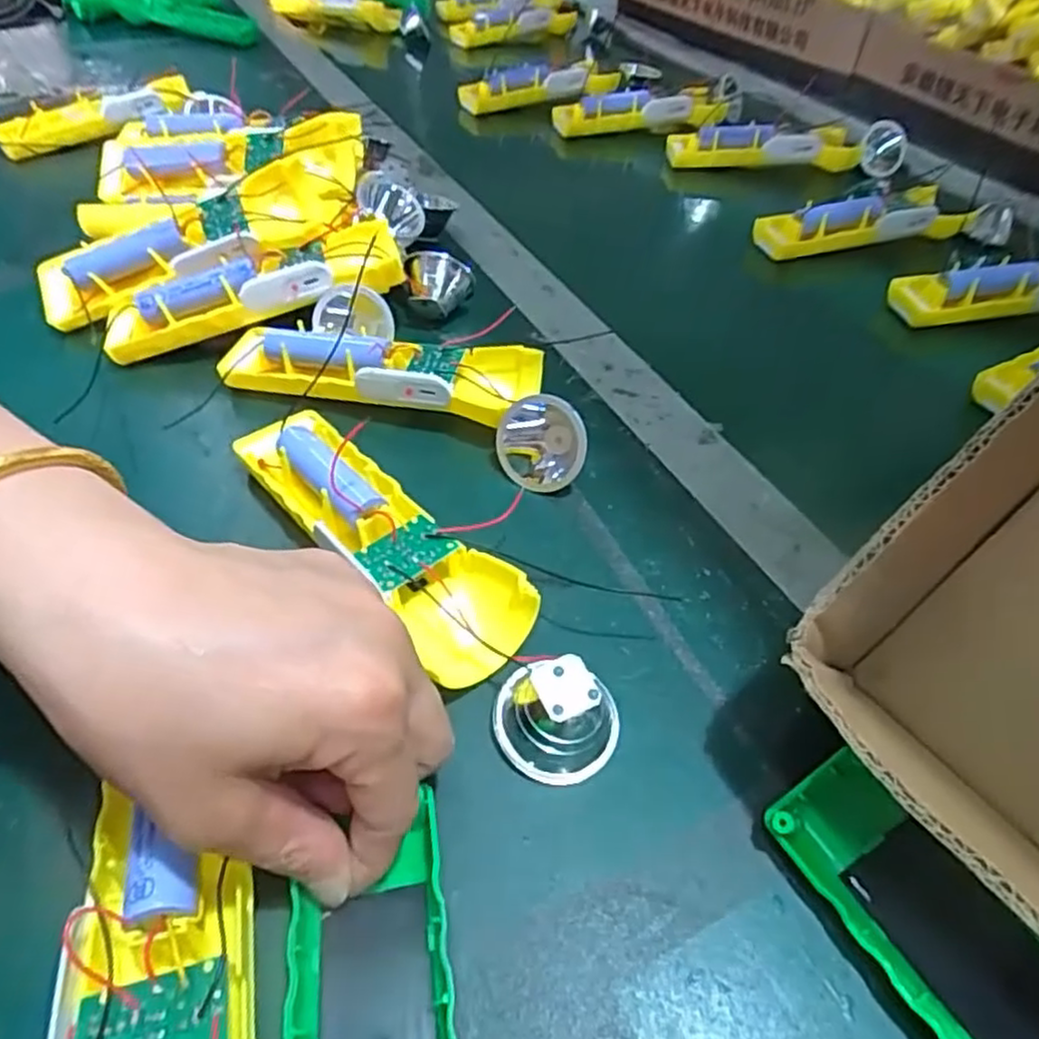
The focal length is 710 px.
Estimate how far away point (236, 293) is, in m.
0.378
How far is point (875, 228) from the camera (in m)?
0.528
